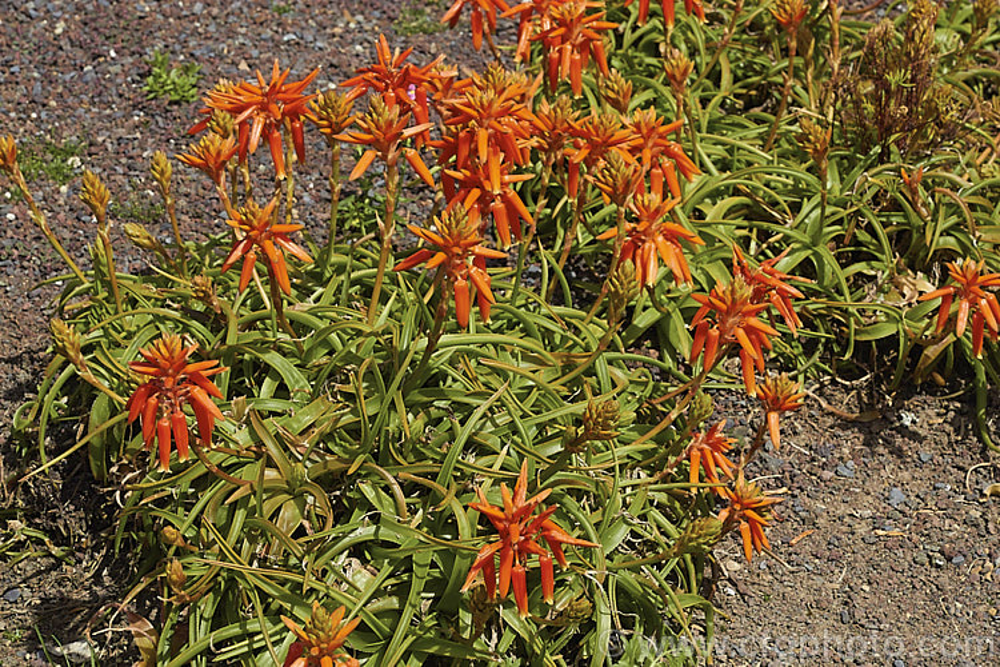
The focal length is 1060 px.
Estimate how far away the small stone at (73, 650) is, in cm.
300.2
